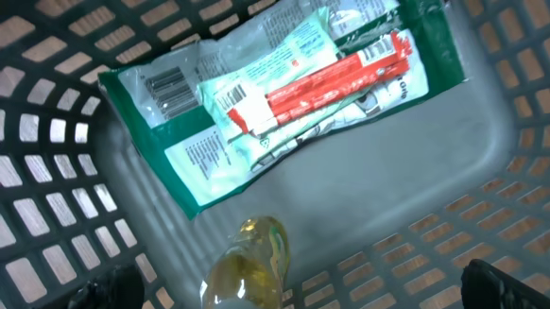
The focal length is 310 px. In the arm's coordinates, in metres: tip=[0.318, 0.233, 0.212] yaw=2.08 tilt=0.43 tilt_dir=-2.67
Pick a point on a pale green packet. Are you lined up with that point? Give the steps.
Pale green packet: at (307, 50)
Spot straight below the gripper: (297, 202)
Error right in the image: about 0.006 m
Error up in the image: about 0.126 m
Image right, in the arm's axes = (cos(yaw), sin(yaw)) = (cos(2.08), sin(2.08)) = (-0.487, 0.873)
Image up, in the arm's axes = (-sin(yaw), cos(yaw)) = (-0.873, -0.487)
Move = error right * image right + error up * image up = 0.006 * (-0.487, 0.873) + 0.126 * (-0.873, -0.487) = (-0.113, -0.056) m
Target = tip + move = (0.318, 0.233) + (-0.113, -0.056) = (0.205, 0.177) m
Length of the move = sqrt((-0.113)^2 + (-0.056)^2) = 0.126 m
Lined up (within 0.02 m)? 0.126 >= 0.02, so no
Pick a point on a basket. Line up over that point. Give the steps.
Basket: at (463, 180)
Spot straight below the gripper: (297, 202)
Error right in the image: about 0.153 m
Error up in the image: about 0.022 m
Image right, in the arm's axes = (cos(yaw), sin(yaw)) = (cos(2.08), sin(2.08)) = (-0.487, 0.873)
Image up, in the arm's axes = (-sin(yaw), cos(yaw)) = (-0.873, -0.487)
Move = error right * image right + error up * image up = 0.153 * (-0.487, 0.873) + 0.022 * (-0.873, -0.487) = (-0.094, 0.123) m
Target = tip + move = (0.318, 0.233) + (-0.094, 0.123) = (0.224, 0.356) m
Length of the move = sqrt((-0.094)^2 + 0.123^2) = 0.155 m
Lined up already (within 0.02 m)? 0.155 >= 0.02, so no
